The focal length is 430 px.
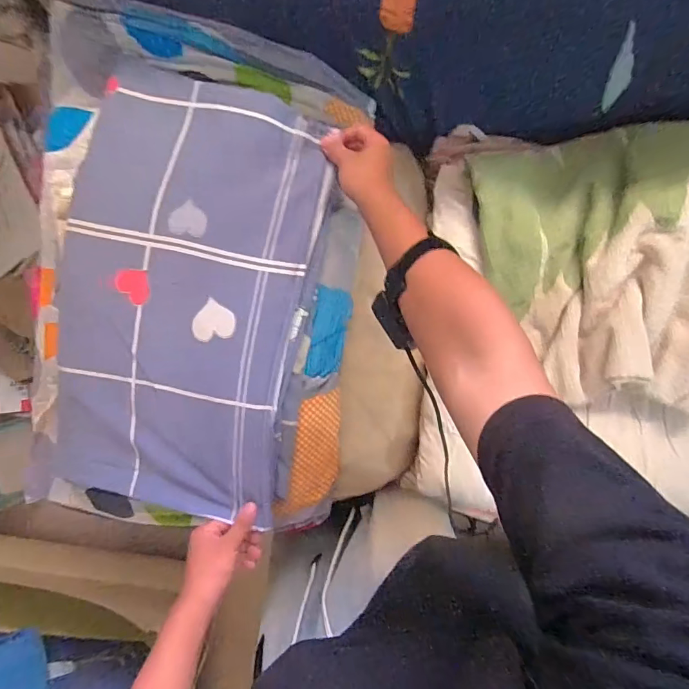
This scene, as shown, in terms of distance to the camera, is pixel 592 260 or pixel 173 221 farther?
pixel 592 260

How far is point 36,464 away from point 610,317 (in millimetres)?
866

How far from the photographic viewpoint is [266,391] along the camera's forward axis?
546 mm

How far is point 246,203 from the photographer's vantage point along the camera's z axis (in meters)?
0.532

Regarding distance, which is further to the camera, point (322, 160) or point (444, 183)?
point (444, 183)

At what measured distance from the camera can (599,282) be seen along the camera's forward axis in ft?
2.007

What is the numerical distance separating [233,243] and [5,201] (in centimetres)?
92.1

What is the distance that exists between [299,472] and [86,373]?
30.2 centimetres

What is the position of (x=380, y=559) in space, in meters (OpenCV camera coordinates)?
(0.048, 0.289, 0.579)

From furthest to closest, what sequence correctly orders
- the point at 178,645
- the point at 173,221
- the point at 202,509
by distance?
1. the point at 202,509
2. the point at 173,221
3. the point at 178,645

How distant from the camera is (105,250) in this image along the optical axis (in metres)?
0.523

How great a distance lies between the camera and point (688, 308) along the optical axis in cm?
59.5

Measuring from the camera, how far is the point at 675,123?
0.641 metres

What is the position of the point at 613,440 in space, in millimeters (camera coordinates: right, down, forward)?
(415, 147, 661)

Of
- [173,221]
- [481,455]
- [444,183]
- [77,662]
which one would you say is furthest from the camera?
[77,662]

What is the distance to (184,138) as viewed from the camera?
0.531m

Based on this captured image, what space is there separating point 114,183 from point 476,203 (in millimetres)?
483

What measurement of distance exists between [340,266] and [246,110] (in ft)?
0.730

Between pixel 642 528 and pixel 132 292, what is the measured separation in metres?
0.544

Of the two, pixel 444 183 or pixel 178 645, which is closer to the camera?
pixel 178 645

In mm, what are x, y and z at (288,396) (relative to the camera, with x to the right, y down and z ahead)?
(-75, 70, 574)

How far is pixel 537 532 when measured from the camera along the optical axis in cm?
24.5

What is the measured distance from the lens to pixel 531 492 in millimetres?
255
